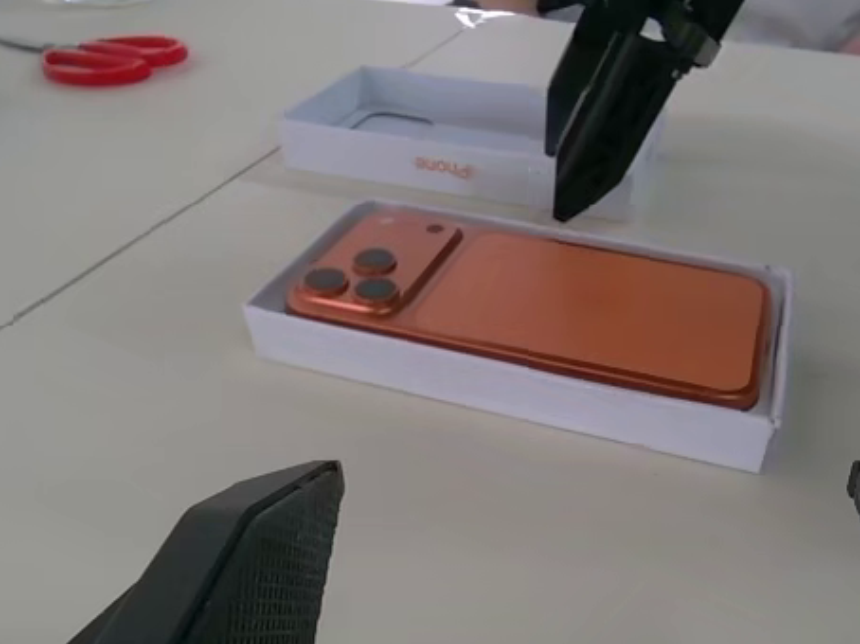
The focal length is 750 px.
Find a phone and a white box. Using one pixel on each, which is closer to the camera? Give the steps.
Phone: pixel (627, 321), depth ≈ 24.4 cm
White box: pixel (711, 434), depth ≈ 21.8 cm
Comparison: 21.8 < 24.4
Closer to the camera: white box
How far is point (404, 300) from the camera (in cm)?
24.9
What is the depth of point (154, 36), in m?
0.528
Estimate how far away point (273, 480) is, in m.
0.087
